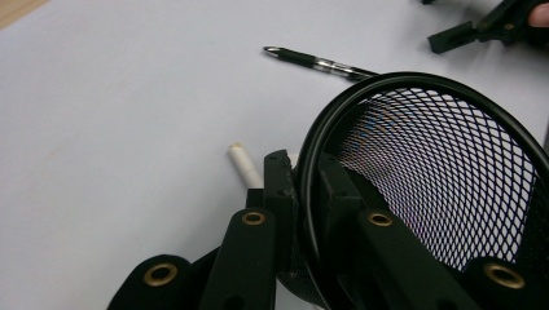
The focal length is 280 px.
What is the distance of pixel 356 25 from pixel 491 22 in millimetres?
127

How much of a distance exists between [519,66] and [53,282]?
1.587 ft

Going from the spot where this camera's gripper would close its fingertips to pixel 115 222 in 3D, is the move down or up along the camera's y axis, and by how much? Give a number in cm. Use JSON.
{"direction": "down", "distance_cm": 4.4}

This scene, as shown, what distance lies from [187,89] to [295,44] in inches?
4.93

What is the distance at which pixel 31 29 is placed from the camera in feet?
0.941

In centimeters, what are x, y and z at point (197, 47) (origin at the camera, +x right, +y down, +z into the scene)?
(-8.0, -11.2, 29.1)

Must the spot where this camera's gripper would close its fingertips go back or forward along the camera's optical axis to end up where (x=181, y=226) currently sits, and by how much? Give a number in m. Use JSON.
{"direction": "forward", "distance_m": 0.101}

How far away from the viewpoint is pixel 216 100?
26.5 centimetres

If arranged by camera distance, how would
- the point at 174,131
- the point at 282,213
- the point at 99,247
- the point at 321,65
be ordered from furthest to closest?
the point at 321,65, the point at 174,131, the point at 99,247, the point at 282,213

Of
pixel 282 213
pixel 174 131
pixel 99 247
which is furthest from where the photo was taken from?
pixel 174 131

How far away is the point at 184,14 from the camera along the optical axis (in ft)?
1.014

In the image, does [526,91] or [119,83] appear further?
[526,91]

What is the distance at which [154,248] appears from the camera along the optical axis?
0.206 metres

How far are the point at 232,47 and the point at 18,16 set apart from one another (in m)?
0.226

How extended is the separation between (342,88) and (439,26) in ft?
0.536

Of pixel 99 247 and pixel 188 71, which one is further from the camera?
pixel 188 71

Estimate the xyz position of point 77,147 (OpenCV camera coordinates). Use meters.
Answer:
(-0.167, -0.006, 0.235)

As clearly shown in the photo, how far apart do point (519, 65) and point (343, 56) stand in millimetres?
203

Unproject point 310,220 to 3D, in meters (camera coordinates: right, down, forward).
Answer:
(0.011, 0.020, 0.085)

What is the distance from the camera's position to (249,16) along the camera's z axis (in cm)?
31.5

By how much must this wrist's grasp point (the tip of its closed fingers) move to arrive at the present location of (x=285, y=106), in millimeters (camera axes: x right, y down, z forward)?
(1, -54, 153)

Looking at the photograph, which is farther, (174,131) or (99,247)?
(174,131)

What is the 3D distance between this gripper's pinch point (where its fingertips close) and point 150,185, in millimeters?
158

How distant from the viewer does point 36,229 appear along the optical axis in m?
0.206

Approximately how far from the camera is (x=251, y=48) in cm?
29.5

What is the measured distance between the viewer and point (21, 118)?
0.800ft

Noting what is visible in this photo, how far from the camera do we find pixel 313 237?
8.3 centimetres
